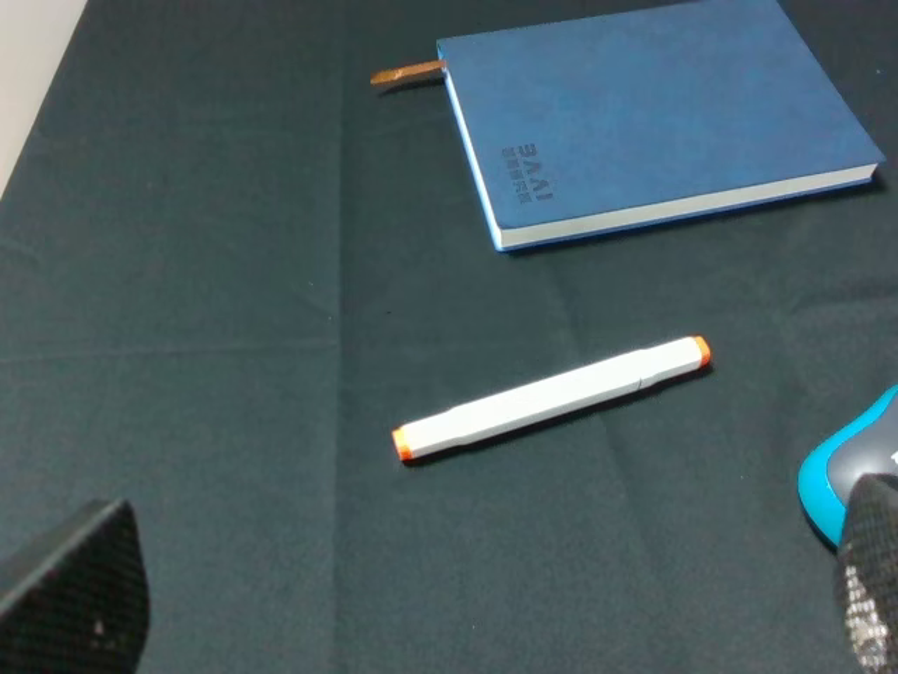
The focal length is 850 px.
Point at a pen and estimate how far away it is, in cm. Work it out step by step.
Pixel: (550, 400)
Edge pixels: (394, 446), (709, 348)
Span in pixels = sqrt((709 - 394)^2 + (446 - 348)^2) = 330 px
Actual span: about 15.1 cm
Distance = focal length * actual span / span in pixels = 850 * 15.1 / 330 = 38.9 cm
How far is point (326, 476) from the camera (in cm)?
37.2
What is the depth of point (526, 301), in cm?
42.4
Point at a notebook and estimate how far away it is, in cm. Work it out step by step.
Pixel: (653, 115)
Edge pixels: (463, 147), (830, 79)
Span in pixels = sqrt((830 - 463)^2 + (147 - 79)^2) = 373 px
Actual span: about 21.1 cm
Distance = focal length * actual span / span in pixels = 850 * 21.1 / 373 = 48.1 cm
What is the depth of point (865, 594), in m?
0.117
